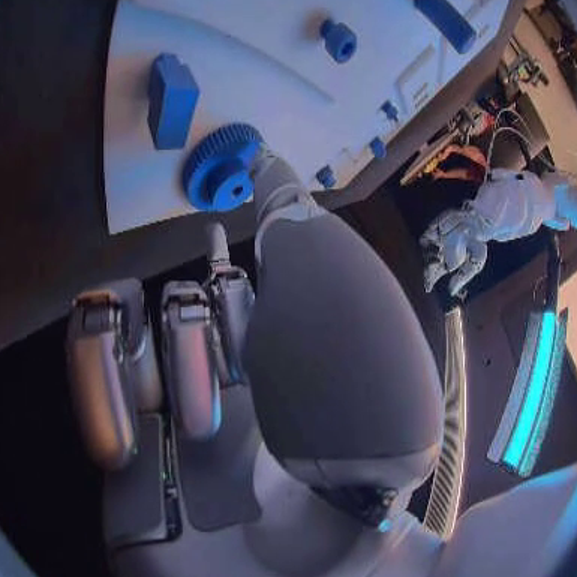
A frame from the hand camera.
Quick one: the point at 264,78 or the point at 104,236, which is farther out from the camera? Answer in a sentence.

From the camera's viewpoint, the farther of the point at 104,236 and the point at 264,78 is the point at 104,236.

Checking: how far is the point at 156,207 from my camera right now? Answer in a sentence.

The point at 156,207 lies at roughly 0.117 m from the camera.

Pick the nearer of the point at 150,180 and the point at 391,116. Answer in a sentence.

Looking at the point at 150,180 and the point at 391,116, what sits nearer the lens is the point at 150,180.

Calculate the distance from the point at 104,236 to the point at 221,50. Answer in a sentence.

The point at 221,50 lies at a distance from the point at 104,236 of about 0.126 m.

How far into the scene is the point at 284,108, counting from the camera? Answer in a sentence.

The point at 284,108 lies at roughly 0.110 m from the camera.

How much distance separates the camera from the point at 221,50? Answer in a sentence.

The point at 221,50 appears at a camera distance of 0.055 m.

